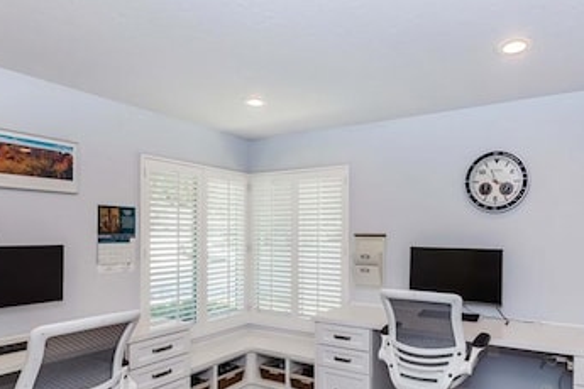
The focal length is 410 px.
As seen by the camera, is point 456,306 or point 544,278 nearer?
point 456,306

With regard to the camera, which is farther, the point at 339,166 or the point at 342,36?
the point at 339,166

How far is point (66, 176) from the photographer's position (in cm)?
311

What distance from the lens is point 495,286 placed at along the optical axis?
9.00ft

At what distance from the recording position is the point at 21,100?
9.72 ft

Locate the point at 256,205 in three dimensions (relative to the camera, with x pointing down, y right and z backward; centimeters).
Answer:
(15, -32, -442)

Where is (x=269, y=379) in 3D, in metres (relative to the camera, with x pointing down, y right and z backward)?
(1.72, -0.17, -3.65)

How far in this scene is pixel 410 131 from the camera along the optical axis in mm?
3481

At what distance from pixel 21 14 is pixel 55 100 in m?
1.02

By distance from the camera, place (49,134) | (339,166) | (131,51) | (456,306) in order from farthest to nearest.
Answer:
(339,166) → (49,134) → (131,51) → (456,306)

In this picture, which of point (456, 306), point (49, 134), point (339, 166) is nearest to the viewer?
point (456, 306)

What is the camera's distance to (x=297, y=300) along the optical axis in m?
4.00

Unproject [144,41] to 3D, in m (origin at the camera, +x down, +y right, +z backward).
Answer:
(-0.77, -0.72, -2.36)

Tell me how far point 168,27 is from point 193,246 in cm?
211

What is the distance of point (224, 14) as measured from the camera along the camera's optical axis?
201cm

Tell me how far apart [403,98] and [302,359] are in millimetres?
2285

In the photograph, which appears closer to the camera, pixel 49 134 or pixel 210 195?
pixel 49 134

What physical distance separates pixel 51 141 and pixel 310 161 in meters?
2.04

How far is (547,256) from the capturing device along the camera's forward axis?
8.81 feet

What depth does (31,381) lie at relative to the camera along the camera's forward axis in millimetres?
1859

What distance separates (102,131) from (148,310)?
1415mm

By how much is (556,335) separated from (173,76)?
298 centimetres

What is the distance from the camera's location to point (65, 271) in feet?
9.93
